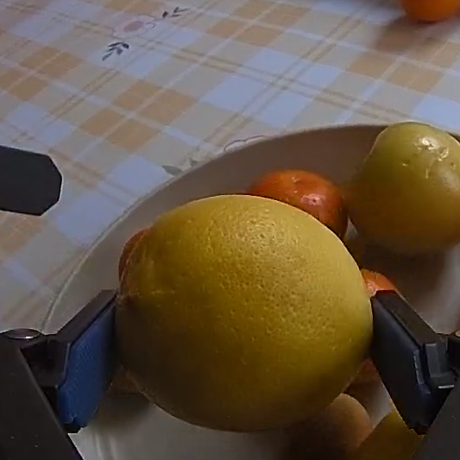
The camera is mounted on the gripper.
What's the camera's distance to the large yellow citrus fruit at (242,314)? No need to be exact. It's 11 centimetres away.
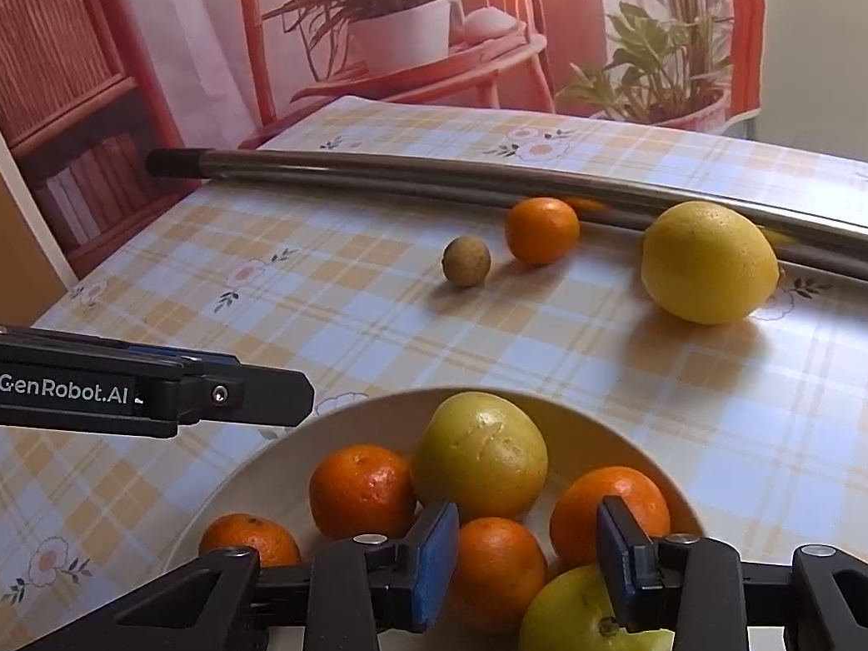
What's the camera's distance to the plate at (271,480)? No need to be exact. It's 23 centimetres away.
